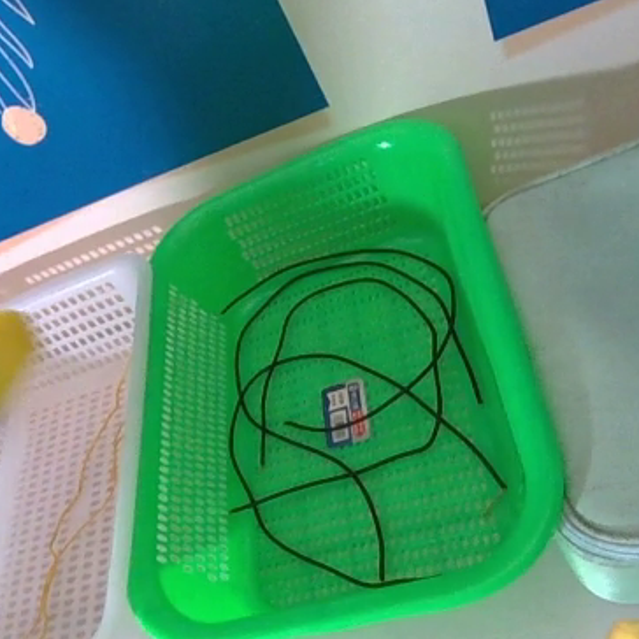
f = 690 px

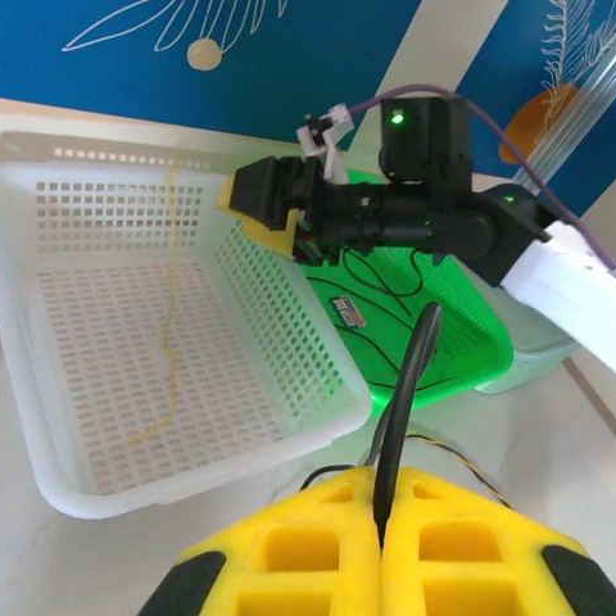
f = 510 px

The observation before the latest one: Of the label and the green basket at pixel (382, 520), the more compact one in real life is the label.
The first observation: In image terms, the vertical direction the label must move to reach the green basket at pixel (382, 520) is down.
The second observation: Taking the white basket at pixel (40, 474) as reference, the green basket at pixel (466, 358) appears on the right side in the photo.
